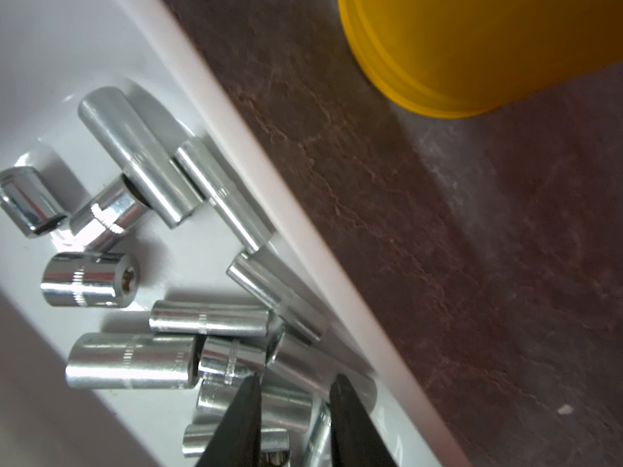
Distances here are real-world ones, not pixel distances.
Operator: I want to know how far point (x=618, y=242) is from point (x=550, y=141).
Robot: 0.06 m
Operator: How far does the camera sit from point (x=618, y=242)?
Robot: 0.14 m
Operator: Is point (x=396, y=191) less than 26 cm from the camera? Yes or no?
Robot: yes
